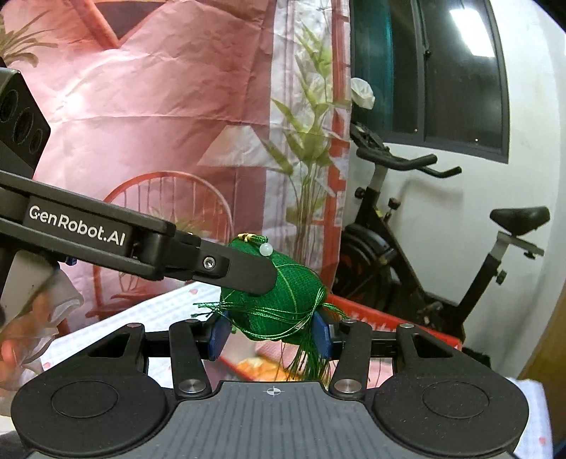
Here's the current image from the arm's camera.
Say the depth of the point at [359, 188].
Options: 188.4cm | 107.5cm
107.5cm

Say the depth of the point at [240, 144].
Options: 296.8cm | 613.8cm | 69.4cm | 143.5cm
69.4cm

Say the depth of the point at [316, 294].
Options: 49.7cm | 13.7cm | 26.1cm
13.7cm

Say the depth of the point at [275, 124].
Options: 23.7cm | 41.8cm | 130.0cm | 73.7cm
73.7cm

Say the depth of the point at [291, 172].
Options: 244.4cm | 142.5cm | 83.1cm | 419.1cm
83.1cm

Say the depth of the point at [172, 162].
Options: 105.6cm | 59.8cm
59.8cm

